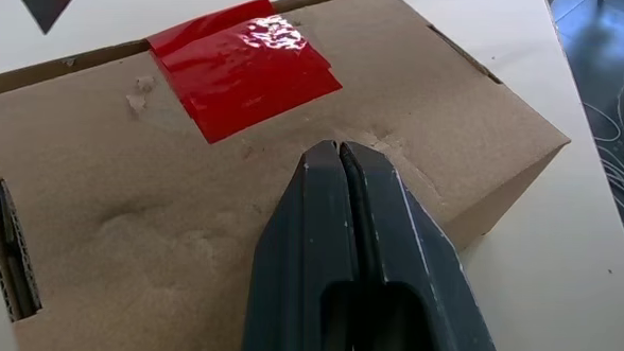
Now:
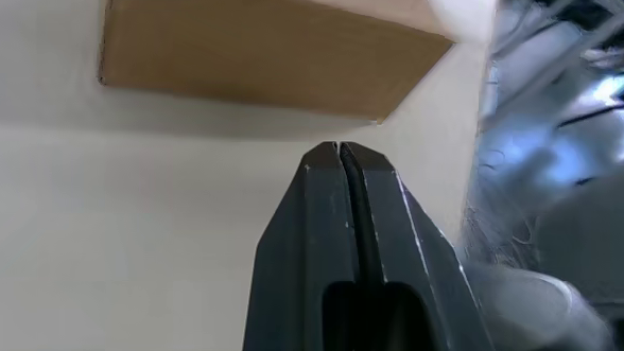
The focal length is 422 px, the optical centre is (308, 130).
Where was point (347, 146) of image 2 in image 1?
on the gripper
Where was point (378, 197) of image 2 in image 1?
on the gripper
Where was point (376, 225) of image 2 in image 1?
on the gripper
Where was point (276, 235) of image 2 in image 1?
on the gripper
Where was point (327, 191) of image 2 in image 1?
on the gripper
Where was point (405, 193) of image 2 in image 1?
on the gripper
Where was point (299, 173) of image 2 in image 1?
on the gripper
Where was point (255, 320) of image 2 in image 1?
on the gripper
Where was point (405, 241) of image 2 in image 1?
on the gripper
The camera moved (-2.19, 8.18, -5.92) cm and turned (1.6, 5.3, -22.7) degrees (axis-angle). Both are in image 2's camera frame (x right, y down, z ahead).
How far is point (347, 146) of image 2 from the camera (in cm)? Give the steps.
In image 1: it moves with the camera, so can't triangulate
Estimated depth: about 8.8 cm
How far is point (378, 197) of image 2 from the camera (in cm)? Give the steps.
In image 1: it moves with the camera, so can't triangulate
Estimated depth: about 6.9 cm
